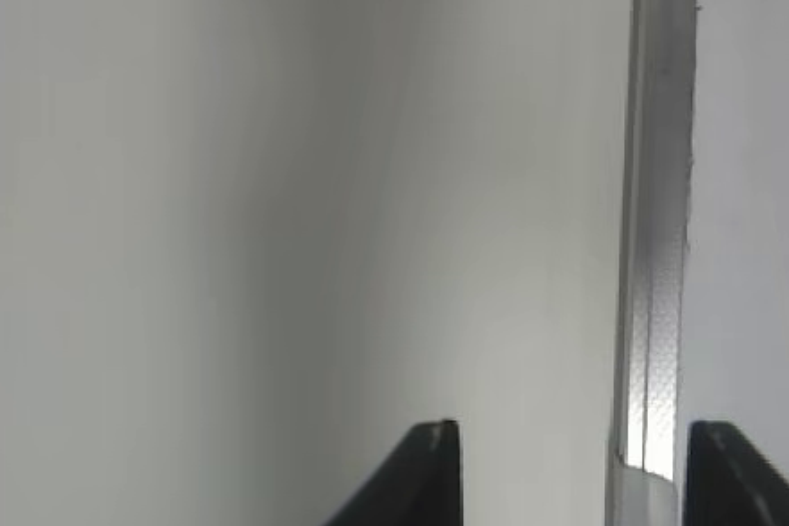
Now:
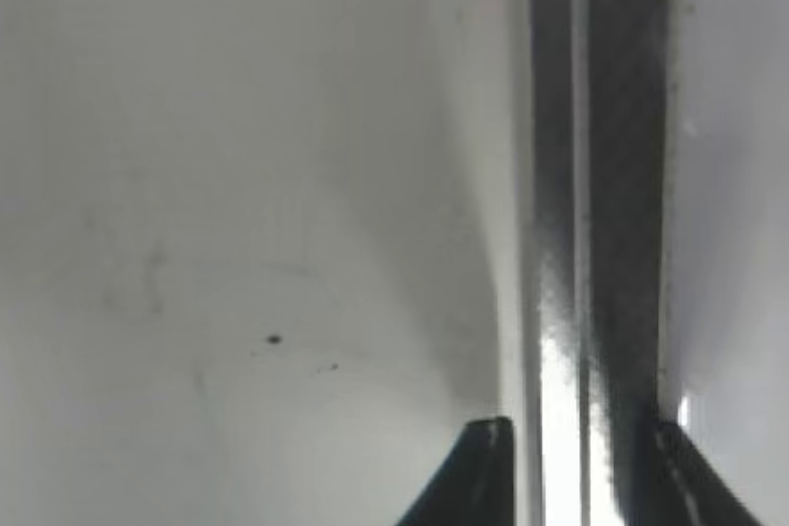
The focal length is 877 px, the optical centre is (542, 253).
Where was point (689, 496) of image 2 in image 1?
on the gripper
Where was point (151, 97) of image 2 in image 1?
out of view
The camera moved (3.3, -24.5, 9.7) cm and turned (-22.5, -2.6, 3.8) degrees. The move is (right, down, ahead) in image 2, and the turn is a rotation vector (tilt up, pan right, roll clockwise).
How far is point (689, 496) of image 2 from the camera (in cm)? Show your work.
Match in image 1: it moves with the camera, so can't triangulate
Depth ≈ 9.4 cm
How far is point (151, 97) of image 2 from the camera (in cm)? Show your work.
Match in image 1: out of view, so can't triangulate
Depth ≈ 10.5 cm
